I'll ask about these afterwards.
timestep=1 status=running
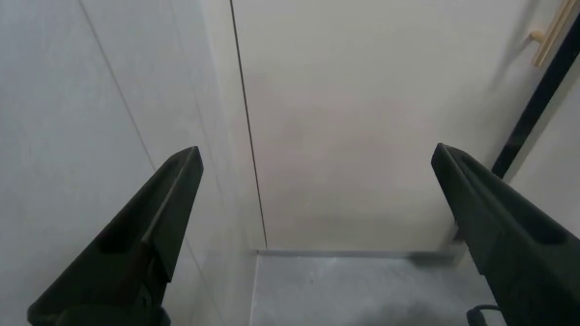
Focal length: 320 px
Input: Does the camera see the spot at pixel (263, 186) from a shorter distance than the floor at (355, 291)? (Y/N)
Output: Y
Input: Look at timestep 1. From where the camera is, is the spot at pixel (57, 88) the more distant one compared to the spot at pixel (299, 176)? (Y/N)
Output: N
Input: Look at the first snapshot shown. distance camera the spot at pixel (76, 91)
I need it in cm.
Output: 14.1
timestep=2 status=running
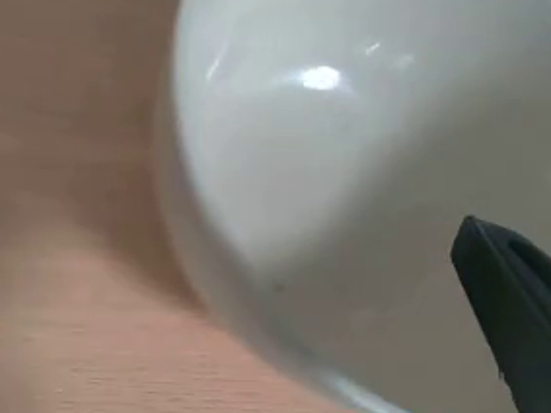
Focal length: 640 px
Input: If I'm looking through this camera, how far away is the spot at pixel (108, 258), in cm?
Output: 14.0
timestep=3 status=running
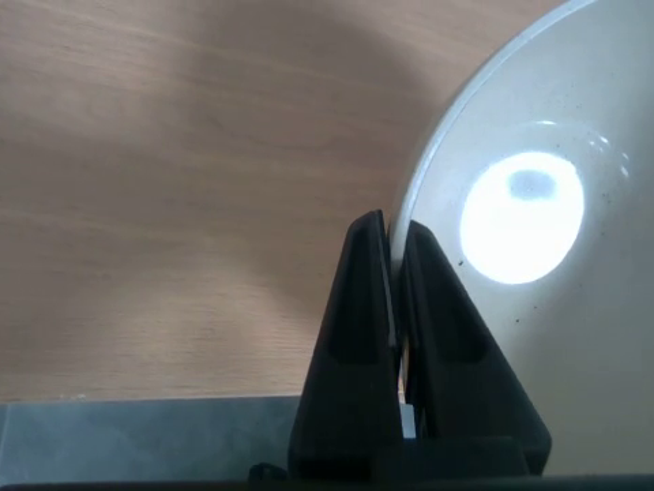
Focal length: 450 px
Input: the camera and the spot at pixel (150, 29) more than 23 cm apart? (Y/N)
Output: N
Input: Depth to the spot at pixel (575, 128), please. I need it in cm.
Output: 14.5
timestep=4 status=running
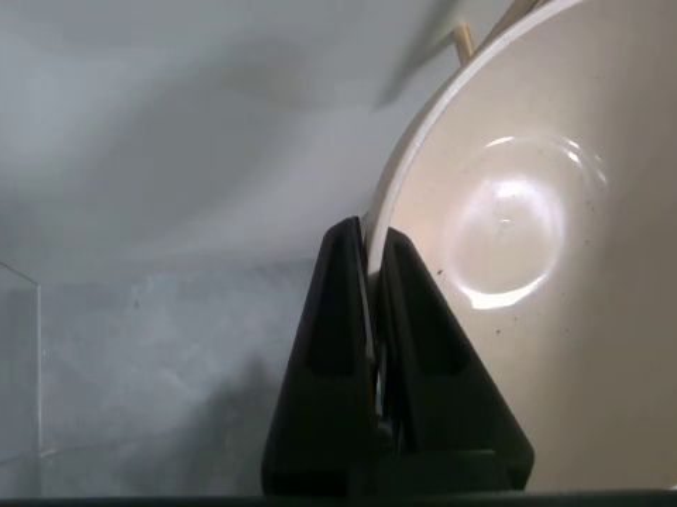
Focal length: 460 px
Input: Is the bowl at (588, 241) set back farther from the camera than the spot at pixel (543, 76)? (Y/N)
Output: Y
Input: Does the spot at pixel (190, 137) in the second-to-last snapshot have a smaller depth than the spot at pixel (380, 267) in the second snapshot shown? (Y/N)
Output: Y
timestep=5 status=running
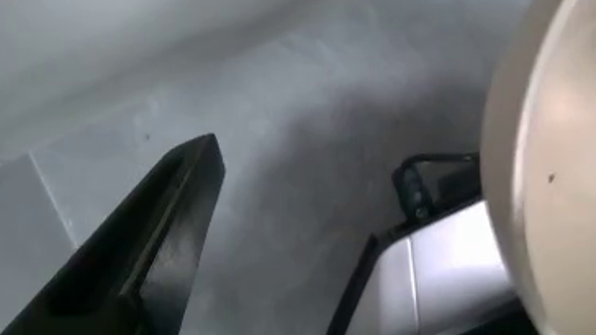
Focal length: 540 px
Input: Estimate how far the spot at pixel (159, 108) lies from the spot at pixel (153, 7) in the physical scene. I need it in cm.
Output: 30.5
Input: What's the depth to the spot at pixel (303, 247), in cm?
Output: 65.1
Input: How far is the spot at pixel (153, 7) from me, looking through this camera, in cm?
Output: 34.4
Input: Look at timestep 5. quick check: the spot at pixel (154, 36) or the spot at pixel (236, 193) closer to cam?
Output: spot at pixel (154, 36)
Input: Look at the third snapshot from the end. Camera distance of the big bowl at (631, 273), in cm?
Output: 15.6
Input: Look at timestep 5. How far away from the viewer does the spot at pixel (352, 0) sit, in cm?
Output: 61.3
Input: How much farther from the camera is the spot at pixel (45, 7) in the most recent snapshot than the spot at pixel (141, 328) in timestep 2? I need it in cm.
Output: 13.9
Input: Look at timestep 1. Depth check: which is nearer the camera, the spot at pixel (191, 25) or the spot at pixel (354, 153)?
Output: spot at pixel (191, 25)
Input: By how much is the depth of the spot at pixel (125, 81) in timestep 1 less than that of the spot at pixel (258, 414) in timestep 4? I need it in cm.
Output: 52.1
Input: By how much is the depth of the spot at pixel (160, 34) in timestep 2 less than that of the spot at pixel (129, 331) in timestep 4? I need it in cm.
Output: 50.2
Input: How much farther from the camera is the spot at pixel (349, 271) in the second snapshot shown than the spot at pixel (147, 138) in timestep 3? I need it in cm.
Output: 2.9
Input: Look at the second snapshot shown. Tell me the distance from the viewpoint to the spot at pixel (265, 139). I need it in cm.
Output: 17.0
